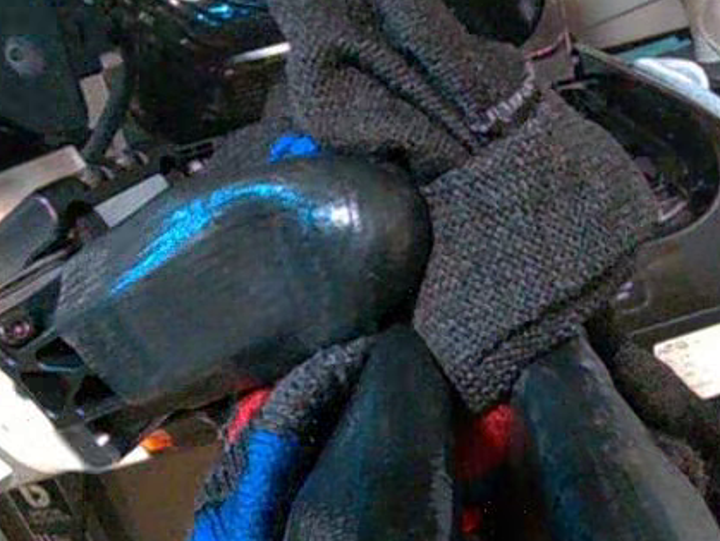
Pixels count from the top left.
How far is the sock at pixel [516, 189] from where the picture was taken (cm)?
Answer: about 7.9 centimeters
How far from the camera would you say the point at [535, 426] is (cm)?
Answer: about 6.8 centimeters
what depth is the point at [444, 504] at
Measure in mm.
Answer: about 60 millimeters
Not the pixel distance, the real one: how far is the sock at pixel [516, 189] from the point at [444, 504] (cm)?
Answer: about 3.7 centimeters
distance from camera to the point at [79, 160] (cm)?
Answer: about 15.1 centimeters
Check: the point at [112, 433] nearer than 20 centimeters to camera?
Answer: yes
